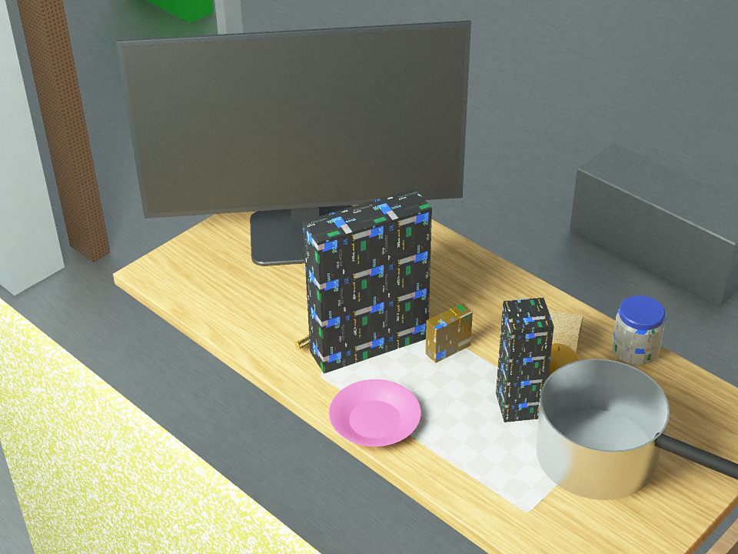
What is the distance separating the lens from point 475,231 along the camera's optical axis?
3839 millimetres

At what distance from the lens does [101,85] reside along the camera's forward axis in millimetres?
4530

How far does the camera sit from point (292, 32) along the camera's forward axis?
2.118 m

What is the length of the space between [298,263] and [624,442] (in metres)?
0.722

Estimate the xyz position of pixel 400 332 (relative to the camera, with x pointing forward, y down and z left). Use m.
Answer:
(2.140, 0.097, -0.055)

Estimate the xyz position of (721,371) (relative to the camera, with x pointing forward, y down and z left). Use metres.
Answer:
(3.356, 0.259, -0.971)

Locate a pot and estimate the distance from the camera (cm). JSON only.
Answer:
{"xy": [608, 422], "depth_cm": 202.0}

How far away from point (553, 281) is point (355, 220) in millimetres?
1782

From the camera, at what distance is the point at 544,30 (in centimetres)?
481.5

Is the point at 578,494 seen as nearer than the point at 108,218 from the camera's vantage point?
Yes

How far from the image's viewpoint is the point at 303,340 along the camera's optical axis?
7.048 feet

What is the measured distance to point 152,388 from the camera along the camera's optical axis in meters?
3.328

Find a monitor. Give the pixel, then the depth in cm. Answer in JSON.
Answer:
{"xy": [296, 123], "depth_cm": 223.7}

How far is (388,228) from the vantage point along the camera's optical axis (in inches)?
77.94

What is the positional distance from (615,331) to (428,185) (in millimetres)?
477

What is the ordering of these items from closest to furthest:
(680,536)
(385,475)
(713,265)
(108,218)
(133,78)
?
(680,536) < (385,475) < (133,78) < (713,265) < (108,218)

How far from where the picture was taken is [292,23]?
16.003ft

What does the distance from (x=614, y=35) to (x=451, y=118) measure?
272.0 centimetres
